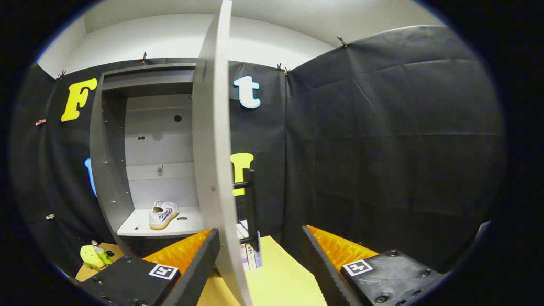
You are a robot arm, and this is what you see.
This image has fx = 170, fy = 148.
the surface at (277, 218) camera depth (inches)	49.2
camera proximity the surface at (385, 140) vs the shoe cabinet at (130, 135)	shoe cabinet at (130, 135)
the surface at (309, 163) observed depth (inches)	44.3
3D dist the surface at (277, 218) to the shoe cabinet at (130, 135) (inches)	46.5
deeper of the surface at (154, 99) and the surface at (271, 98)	surface at (271, 98)
